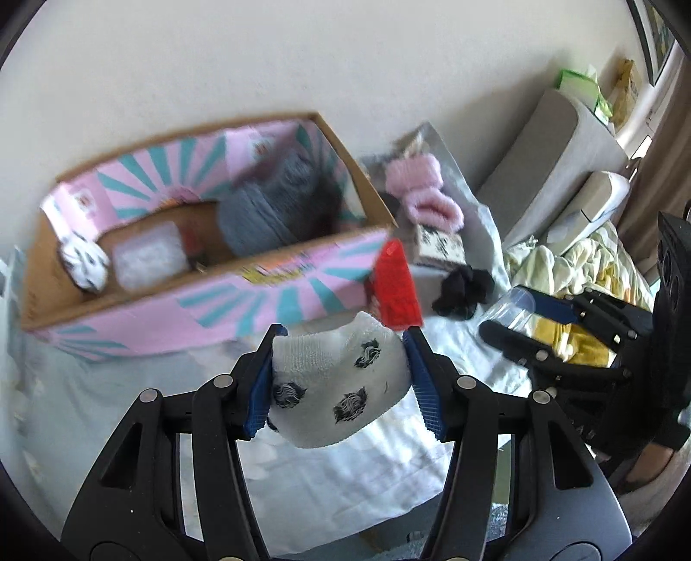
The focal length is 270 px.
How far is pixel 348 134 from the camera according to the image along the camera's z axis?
30.9 centimetres

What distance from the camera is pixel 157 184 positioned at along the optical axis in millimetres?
229

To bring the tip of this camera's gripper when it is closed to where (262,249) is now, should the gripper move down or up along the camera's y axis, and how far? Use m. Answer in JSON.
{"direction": "up", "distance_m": 0.052}

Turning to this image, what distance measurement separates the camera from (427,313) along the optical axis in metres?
0.28

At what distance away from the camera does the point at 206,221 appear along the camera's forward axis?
0.851ft

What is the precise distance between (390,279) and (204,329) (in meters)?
0.16

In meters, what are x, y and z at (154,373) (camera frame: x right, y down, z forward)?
(-0.174, 0.096, 0.186)

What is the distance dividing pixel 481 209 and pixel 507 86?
0.755 feet

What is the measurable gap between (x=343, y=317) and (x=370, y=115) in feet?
0.80

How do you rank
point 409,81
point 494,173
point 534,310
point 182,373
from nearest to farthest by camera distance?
point 534,310 < point 182,373 < point 409,81 < point 494,173

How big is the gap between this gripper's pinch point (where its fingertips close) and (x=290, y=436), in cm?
5.6

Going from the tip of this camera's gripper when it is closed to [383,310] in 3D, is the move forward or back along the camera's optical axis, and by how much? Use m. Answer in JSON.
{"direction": "forward", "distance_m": 0.096}

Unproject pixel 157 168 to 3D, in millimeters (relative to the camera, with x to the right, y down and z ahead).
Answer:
(-196, -106, 215)

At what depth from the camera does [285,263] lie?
0.539 ft

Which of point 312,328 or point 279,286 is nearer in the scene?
point 279,286

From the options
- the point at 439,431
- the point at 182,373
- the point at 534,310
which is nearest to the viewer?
the point at 439,431

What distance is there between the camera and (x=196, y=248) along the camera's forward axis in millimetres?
240

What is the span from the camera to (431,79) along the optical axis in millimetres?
263

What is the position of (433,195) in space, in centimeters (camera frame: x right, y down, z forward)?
(10.6, -8.7, 29.5)

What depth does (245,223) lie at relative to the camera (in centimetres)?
22.2

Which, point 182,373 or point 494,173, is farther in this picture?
point 494,173

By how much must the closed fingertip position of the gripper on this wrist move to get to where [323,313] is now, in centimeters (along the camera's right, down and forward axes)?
(-1.9, 0.8, 11.9)

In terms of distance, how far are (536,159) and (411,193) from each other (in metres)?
0.28

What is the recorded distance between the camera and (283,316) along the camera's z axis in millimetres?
227

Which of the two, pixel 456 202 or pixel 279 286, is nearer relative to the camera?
pixel 279 286

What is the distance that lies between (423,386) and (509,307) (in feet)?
0.34

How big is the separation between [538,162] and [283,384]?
0.49m
